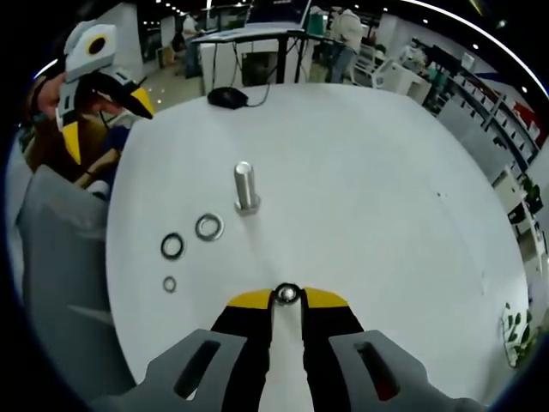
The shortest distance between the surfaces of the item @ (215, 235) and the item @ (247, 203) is 1 inch.
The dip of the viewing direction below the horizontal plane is 58°.
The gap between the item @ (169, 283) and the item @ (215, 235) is 2 inches.
